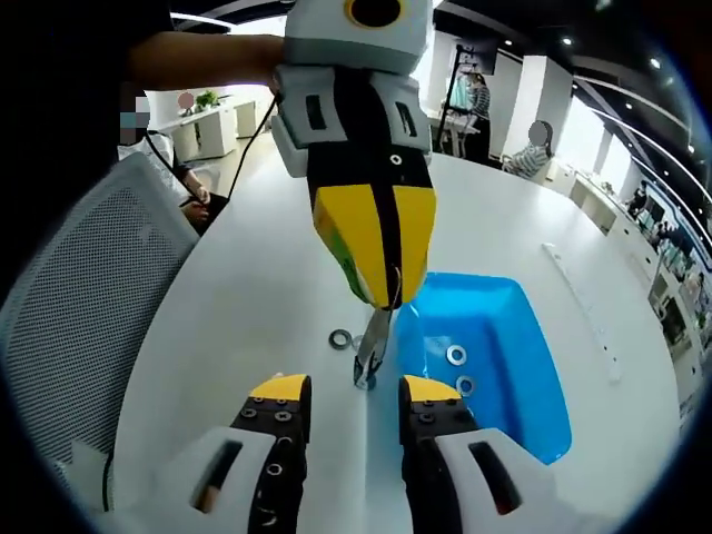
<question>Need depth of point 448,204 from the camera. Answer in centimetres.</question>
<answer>Roughly 39.8 centimetres.</answer>
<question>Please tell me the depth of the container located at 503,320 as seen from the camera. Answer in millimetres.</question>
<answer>The depth is 197 millimetres.</answer>
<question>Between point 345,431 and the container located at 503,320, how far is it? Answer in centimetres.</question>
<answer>Roughly 17.6 centimetres.</answer>
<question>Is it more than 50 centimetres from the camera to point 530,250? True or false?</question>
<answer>False</answer>
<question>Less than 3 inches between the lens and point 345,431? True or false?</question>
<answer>False</answer>
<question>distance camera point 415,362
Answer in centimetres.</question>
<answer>The depth is 14.6 centimetres.</answer>
